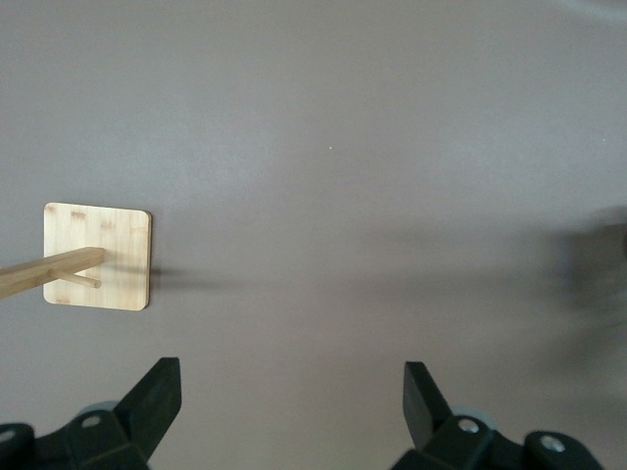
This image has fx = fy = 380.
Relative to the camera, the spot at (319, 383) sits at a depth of sixty-four centimetres.
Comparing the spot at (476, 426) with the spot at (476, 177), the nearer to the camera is the spot at (476, 426).
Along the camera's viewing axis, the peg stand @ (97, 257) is fifty-seven centimetres out.
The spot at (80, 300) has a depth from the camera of sixty centimetres.
